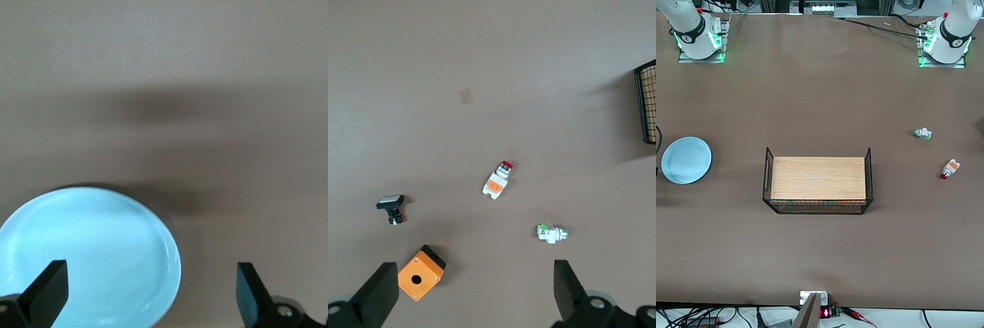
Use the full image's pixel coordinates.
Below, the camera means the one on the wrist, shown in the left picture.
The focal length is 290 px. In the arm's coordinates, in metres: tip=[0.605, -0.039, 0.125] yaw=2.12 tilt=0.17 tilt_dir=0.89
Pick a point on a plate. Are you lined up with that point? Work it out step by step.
Plate: at (87, 262)
Spot straight below the gripper: (154, 189)
Gap right in the image ≈ -0.074 m
Gap up in the image ≈ -0.081 m
Image right, in the arm's axes = (cos(yaw), sin(yaw)) = (cos(2.12), sin(2.12)) = (-0.522, 0.853)
Image up, in the arm's axes = (-sin(yaw), cos(yaw)) = (-0.853, -0.522)
Move = gap right * image right + gap up * image up = -0.074 * (-0.522, 0.853) + (-0.081) * (-0.853, -0.522) = (0.108, -0.021) m
Goal = tip + move = (0.605, -0.039) + (0.108, -0.021) = (0.713, -0.060) m
Length of the move = sqrt(0.108^2 + (-0.021)^2) = 0.110 m
Lined up (within 0.02 m)? 0.110 >= 0.02, so no
